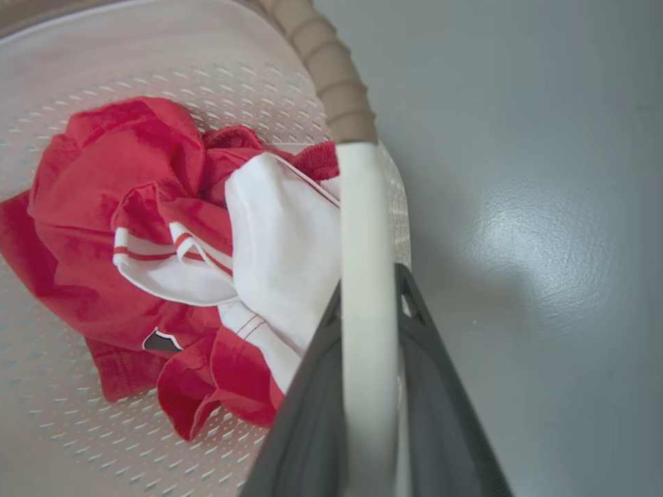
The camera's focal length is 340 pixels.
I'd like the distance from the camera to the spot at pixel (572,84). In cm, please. 17.3 centimetres.
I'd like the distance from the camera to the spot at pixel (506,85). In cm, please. 18.8 centimetres.
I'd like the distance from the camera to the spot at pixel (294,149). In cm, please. 19.9 centimetres.
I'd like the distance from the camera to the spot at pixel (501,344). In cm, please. 19.9 centimetres.
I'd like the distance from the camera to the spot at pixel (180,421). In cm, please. 21.2 centimetres.
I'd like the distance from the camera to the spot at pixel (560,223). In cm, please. 18.1 centimetres.
